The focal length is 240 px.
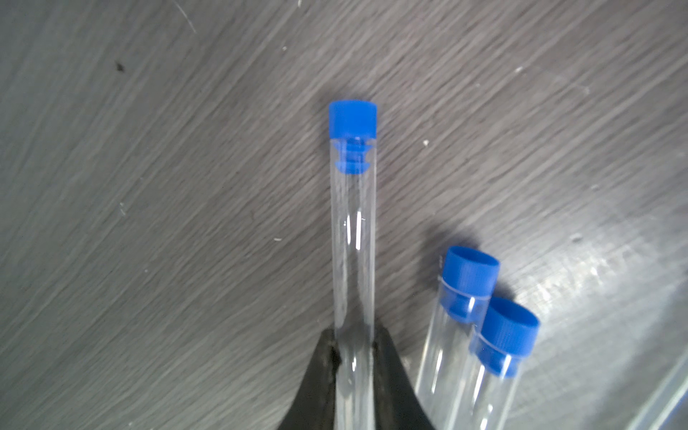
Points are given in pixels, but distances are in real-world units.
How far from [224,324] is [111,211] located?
7.2 centimetres

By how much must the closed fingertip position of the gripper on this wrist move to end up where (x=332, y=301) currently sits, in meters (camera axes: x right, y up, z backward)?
(-0.006, 0.016, -0.001)

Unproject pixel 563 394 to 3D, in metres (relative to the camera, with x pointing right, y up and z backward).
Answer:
(0.077, -0.061, -0.085)

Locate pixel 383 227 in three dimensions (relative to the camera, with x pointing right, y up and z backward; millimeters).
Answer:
(14, -6, -88)

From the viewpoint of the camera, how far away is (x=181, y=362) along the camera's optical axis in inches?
4.54

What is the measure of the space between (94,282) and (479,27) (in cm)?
19.1

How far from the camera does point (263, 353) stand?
0.348 ft

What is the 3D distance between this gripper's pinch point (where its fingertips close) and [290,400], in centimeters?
4.1

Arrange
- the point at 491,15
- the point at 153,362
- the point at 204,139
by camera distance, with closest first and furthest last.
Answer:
the point at 491,15, the point at 204,139, the point at 153,362

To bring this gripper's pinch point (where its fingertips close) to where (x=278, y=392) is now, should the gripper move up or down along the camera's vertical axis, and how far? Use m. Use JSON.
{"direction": "down", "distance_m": 0.026}

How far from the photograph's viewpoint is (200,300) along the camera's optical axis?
10.8 cm

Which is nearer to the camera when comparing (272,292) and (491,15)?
(491,15)

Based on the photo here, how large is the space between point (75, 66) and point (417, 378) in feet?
0.607

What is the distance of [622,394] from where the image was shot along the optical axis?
81mm

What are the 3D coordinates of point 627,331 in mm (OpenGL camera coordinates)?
(91, -37, -78)

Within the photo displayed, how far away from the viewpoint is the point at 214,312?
0.353 ft

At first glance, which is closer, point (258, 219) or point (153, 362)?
point (258, 219)

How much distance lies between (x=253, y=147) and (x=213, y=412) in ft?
0.395

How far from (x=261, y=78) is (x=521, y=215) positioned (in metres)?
0.101

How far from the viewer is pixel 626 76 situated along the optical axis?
0.224ft

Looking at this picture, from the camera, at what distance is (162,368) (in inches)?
4.66

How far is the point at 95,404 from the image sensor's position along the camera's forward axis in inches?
5.15

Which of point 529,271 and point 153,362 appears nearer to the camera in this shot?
point 529,271

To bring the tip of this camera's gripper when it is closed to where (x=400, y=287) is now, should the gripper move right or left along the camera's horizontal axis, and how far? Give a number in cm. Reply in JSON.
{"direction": "right", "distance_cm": 2.0}

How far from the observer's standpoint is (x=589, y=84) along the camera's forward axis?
2.76 inches

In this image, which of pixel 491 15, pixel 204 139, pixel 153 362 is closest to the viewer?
pixel 491 15

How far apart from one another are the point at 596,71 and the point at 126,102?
16.8 cm
